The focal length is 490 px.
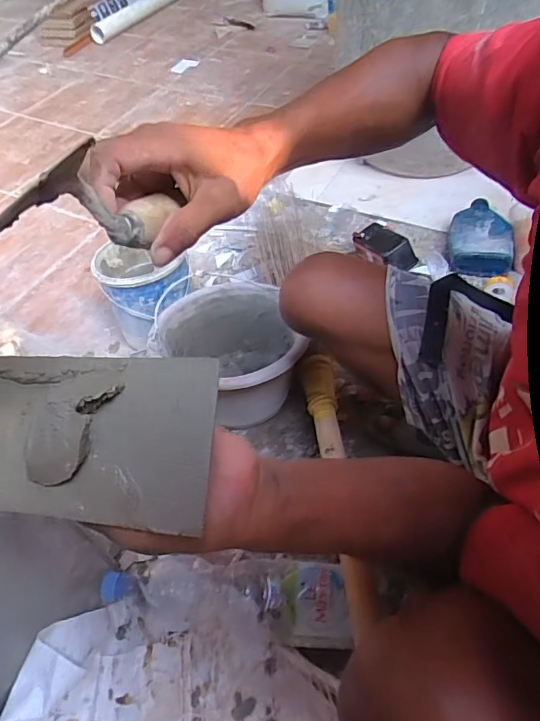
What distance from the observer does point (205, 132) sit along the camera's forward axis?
31.2 cm

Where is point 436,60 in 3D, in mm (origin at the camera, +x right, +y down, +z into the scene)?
(138, -248, 408)

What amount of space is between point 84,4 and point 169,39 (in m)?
0.384

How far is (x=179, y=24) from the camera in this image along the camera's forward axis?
6.809 feet

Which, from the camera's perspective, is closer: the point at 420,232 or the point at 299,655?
the point at 299,655

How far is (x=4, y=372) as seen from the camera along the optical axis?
0.851 feet

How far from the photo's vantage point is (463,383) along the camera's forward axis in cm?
54.6

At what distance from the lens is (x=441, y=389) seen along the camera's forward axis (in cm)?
55.0

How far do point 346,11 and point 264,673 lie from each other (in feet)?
3.996

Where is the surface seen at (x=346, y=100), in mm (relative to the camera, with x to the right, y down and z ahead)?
(60, -204, 388)

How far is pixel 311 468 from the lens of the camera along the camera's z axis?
1.024ft

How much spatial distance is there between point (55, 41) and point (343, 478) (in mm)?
2372

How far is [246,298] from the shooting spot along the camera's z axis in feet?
2.787

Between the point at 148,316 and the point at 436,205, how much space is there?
71.2cm

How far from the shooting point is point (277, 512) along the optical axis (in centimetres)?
27.8

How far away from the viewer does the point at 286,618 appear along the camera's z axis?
54.2 centimetres

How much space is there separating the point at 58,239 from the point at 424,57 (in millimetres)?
1128

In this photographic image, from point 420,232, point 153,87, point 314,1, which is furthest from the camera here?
point 314,1

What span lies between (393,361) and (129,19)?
2.252 m

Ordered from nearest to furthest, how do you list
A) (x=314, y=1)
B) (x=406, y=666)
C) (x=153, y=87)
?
(x=406, y=666) → (x=153, y=87) → (x=314, y=1)

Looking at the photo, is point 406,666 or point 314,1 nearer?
point 406,666

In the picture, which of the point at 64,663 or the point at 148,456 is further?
the point at 64,663

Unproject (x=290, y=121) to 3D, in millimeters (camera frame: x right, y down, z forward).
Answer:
(15, -174, 360)
